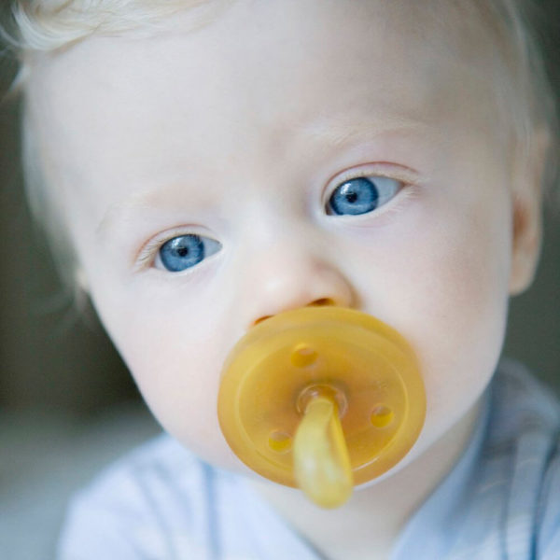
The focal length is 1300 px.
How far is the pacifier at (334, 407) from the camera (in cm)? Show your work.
Opposite edges: (217, 407), (426, 407)
Physical span ~ 4.5 cm
Span in the image = 426 - 217 = 209 px
Depth = focal length * physical span / span in the image = 1300 * 4.5 / 209 = 28.0 cm
